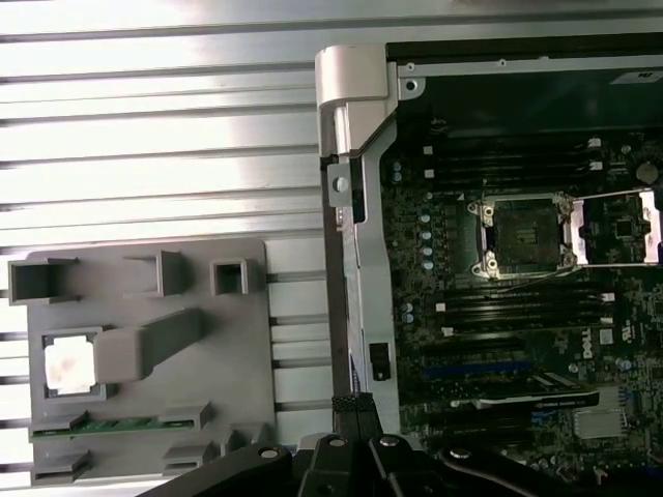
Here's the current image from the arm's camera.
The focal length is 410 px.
Input: How far is the long green memory stick at (x=124, y=425) from where the picture was taken?
Output: Close to 35.5 cm.
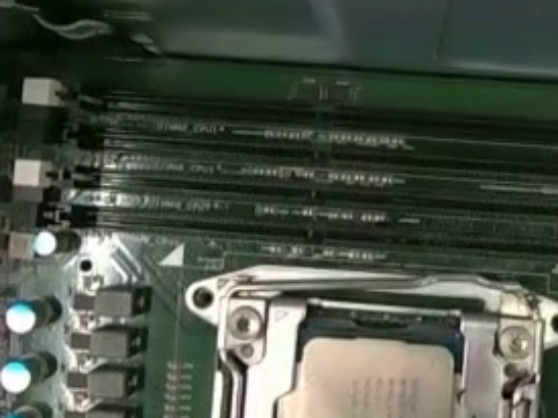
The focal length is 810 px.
Input: How far is the motherboard socket at (x=375, y=410) from where the picture was taken?
Output: Close to 20.3 cm.
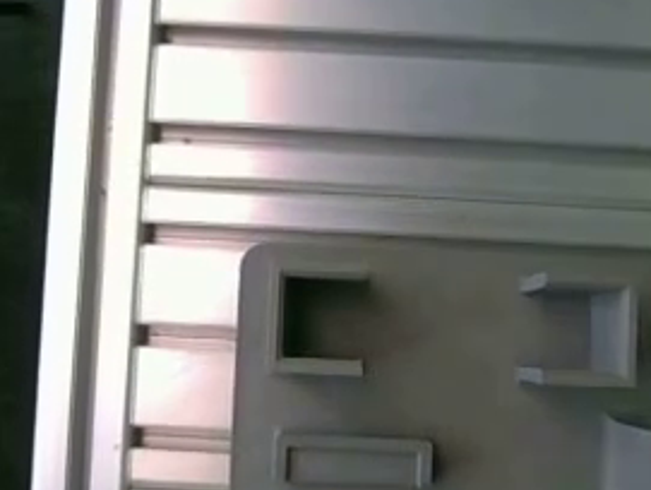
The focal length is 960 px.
Input: How far is the grey moulded plastic tray at (x=515, y=419) from where the picture was taken?
Output: Close to 36.2 cm.
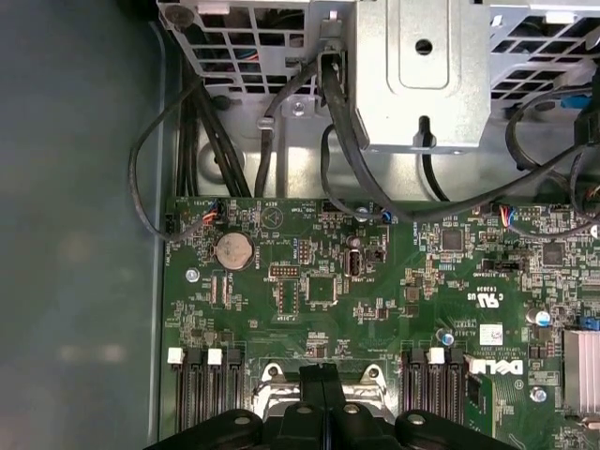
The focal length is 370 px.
Input: How far is the metal drive cage at (x=422, y=66) from where the picture was taken?
Output: Close to 13.1 cm.
